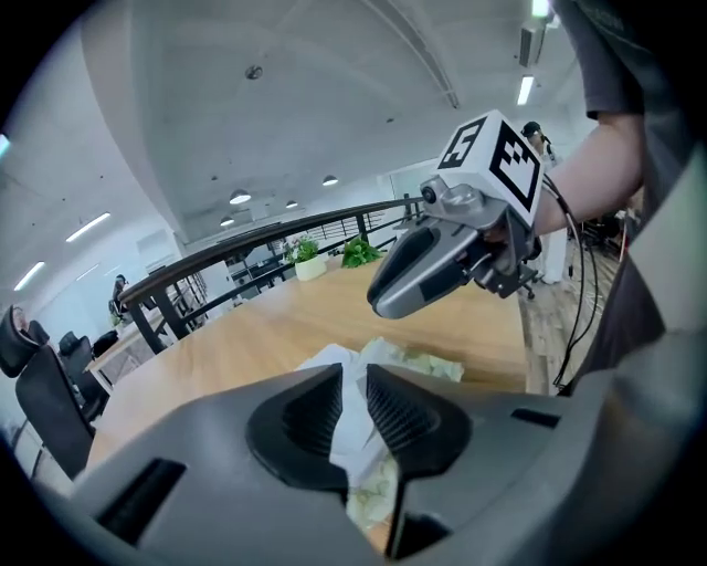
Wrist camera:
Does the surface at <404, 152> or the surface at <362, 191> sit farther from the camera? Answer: the surface at <362, 191>
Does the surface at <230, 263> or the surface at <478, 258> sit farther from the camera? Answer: the surface at <230, 263>
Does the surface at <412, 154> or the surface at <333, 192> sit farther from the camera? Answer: the surface at <333, 192>
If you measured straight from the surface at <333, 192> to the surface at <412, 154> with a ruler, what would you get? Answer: approximately 3.0 m
